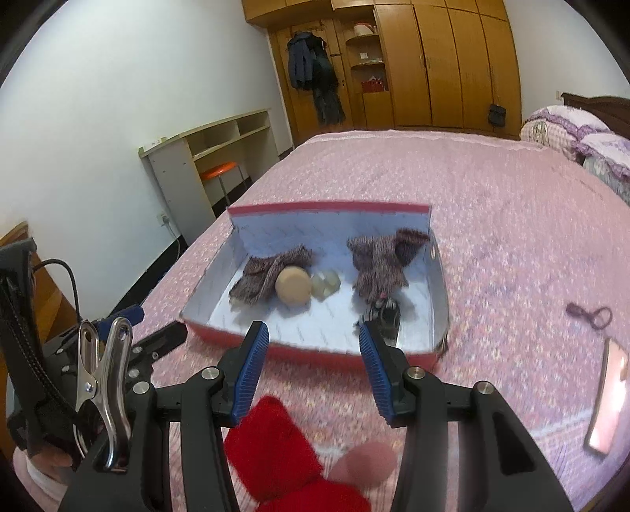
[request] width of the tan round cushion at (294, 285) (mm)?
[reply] 41 mm.
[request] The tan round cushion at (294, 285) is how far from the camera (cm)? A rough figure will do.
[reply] 27 cm.
